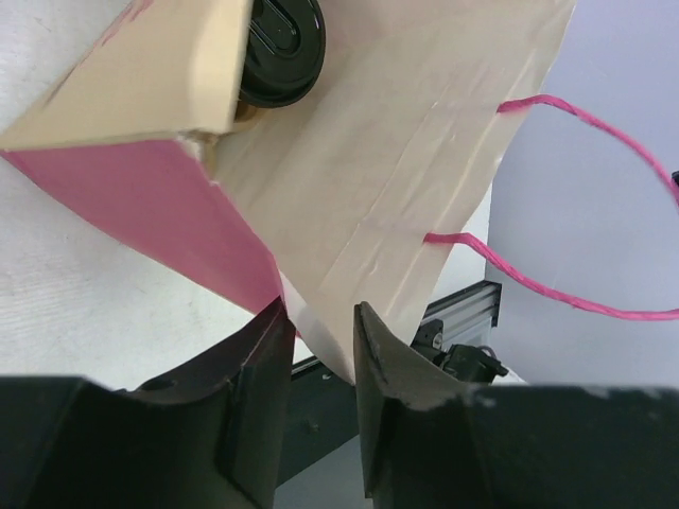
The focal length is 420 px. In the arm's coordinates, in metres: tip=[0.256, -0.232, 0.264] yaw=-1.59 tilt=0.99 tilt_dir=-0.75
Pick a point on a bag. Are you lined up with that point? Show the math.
Bag: pixel (308, 202)
Where the gripper would land if lowered straight down: (105, 231)
Gap right in the picture ≈ 0.059 m
Gap up in the picture ≈ 0.029 m
Picture right, in the arm's axes = (cos(yaw), sin(yaw)) = (cos(-1.59), sin(-1.59)) = (-0.019, -1.000)
Picture up, in the arm's axes = (-sin(yaw), cos(yaw)) = (1.000, -0.019)
Move = gap right * picture right + gap up * picture up = 0.059 * (-0.019, -1.000) + 0.029 * (1.000, -0.019) = (0.028, -0.060) m
Goal = tip + move = (0.256, -0.232) + (0.028, -0.060) = (0.284, -0.292) m
Distance to move = sqrt(0.028^2 + (-0.060)^2) = 0.066 m
Lined up (within 0.02 m)? 0.066 >= 0.02, so no
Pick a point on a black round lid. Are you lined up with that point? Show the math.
Black round lid: pixel (286, 42)
Where the gripper would land if lowered straight down: (105, 231)
Gap right in the picture ≈ 0.081 m
Gap up in the picture ≈ 0.126 m
Picture right, in the arm's axes = (cos(yaw), sin(yaw)) = (cos(-1.59), sin(-1.59)) = (-0.019, -1.000)
Picture up, in the arm's axes = (-sin(yaw), cos(yaw)) = (1.000, -0.019)
Move = gap right * picture right + gap up * picture up = 0.081 * (-0.019, -1.000) + 0.126 * (1.000, -0.019) = (0.124, -0.083) m
Goal = tip + move = (0.256, -0.232) + (0.124, -0.083) = (0.380, -0.315) m
Distance to move = sqrt(0.124^2 + (-0.083)^2) = 0.149 m
Lined up (within 0.02 m)? 0.149 >= 0.02, so no
